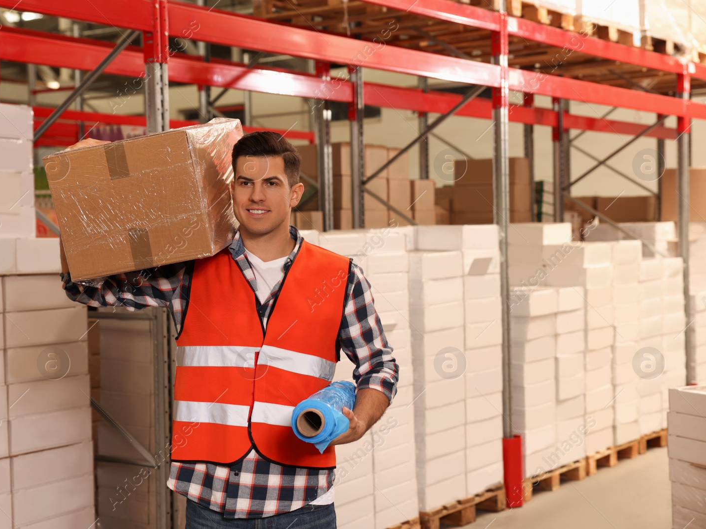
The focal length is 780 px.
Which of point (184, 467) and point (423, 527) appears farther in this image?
point (423, 527)

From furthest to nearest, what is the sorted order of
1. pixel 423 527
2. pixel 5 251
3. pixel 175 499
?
pixel 423 527 > pixel 175 499 > pixel 5 251

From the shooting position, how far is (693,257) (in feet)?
30.2

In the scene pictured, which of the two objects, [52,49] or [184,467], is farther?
[52,49]

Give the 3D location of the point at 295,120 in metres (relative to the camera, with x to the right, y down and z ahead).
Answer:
(-1.41, -3.56, 19.18)

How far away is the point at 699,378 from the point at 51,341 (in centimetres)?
706

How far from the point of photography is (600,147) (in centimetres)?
1507

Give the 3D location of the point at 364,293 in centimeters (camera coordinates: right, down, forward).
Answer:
(4, 10, 261)

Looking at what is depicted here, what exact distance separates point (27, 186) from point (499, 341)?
3.66m

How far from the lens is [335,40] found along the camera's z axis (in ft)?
17.3

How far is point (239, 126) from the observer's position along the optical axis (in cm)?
296

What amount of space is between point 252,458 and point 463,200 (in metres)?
6.42

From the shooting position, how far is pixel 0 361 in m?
3.75

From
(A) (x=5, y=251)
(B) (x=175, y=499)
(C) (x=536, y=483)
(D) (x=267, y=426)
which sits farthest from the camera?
(C) (x=536, y=483)

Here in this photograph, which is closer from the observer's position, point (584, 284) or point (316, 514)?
point (316, 514)

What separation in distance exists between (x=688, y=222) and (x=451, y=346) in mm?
4561

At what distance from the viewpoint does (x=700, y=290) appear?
8.87 metres

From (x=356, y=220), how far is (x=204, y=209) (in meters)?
4.61

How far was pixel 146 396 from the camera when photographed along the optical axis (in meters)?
4.55

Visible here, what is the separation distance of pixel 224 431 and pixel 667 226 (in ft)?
24.2

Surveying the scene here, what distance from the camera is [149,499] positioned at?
4575mm

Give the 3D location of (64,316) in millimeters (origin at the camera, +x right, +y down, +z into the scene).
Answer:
(-1485, 266, 3993)

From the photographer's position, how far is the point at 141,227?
8.57ft
